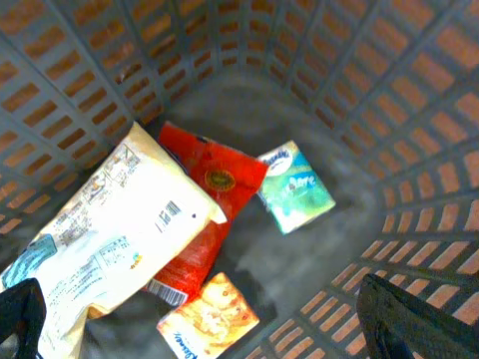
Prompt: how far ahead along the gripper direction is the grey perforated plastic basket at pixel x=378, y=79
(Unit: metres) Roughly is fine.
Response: 0.17 m ahead.

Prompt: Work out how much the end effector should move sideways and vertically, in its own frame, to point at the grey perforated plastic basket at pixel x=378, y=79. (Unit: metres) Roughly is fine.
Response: Shift 0.13 m to the right and 0.04 m up.

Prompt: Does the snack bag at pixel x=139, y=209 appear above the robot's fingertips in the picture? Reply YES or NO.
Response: YES.

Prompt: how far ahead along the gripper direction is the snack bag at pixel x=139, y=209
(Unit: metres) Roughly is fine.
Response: 0.16 m ahead.

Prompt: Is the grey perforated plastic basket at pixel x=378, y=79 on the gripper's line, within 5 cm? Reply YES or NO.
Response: NO.

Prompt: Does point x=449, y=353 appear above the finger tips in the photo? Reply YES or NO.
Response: NO.

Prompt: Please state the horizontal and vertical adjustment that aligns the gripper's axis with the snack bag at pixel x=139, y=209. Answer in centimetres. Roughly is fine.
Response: The in-plane displacement from the gripper axis to the snack bag at pixel x=139, y=209 amounts to 5 cm to the left and 7 cm down.

